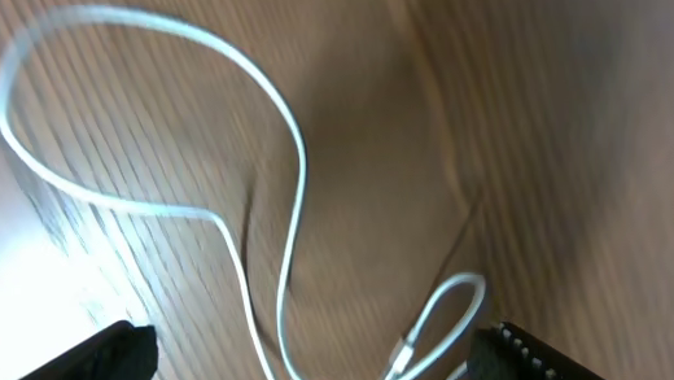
Query: What distance is the white plug at pixel 405,350 from the camera at?
(1) 0.235 m
(2) 0.166 m
(3) 0.083 m
(4) 0.118 m
Result: 1
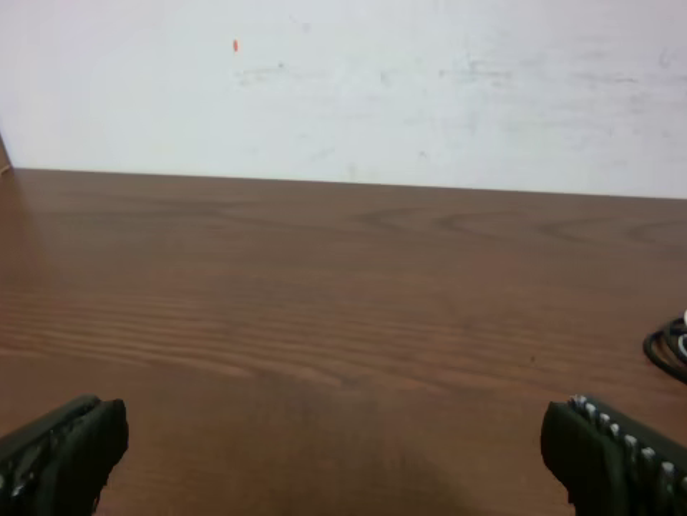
Query: What distance is the point at 45,113 from the camera at?
(1) 1.098 m
(2) 0.613 m
Result: 2
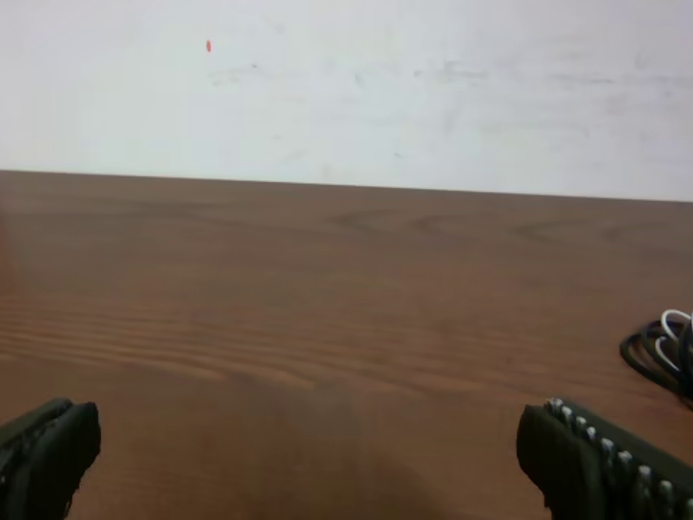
Query: What distance is the white wall at pixel 351,87 from the camera at?
(1) 0.253 m
(2) 1.218 m
(3) 2.670 m
(4) 0.555 m
Result: 4
